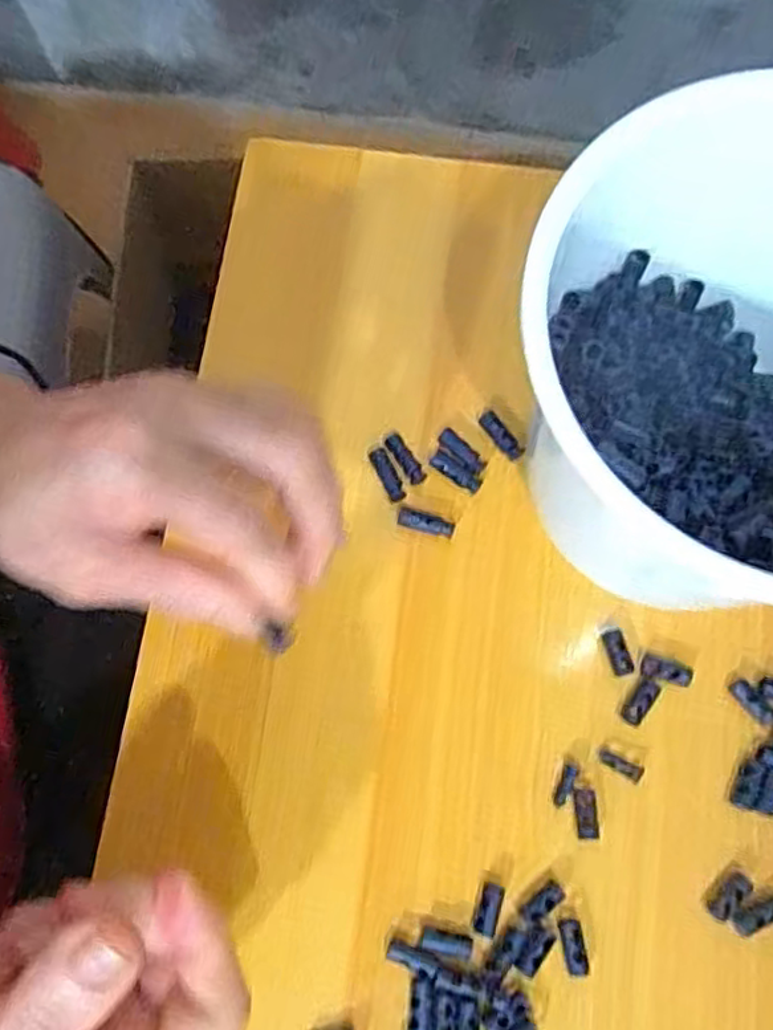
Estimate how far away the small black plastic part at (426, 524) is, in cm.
32.4
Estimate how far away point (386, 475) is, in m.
0.329
